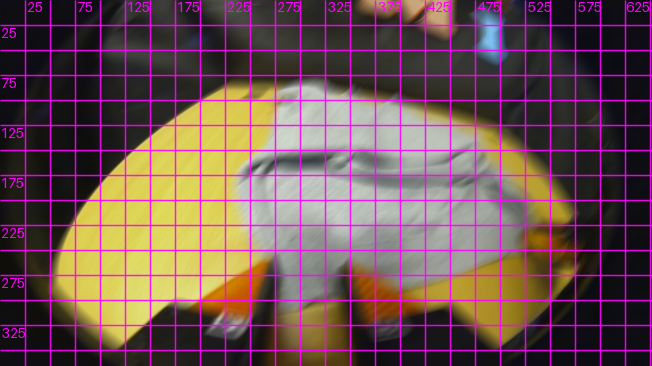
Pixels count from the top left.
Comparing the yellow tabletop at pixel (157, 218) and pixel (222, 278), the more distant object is the yellow tabletop at pixel (157, 218).
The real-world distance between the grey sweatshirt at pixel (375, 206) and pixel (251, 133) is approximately 9 in.
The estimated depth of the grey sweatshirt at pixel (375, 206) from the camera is 7 in.
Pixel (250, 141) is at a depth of 11 in.
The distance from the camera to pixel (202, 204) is 7 in.
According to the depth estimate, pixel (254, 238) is 6 in from the camera.
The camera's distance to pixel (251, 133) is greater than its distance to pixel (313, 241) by 6 in.
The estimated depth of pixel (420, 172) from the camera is 8 in.
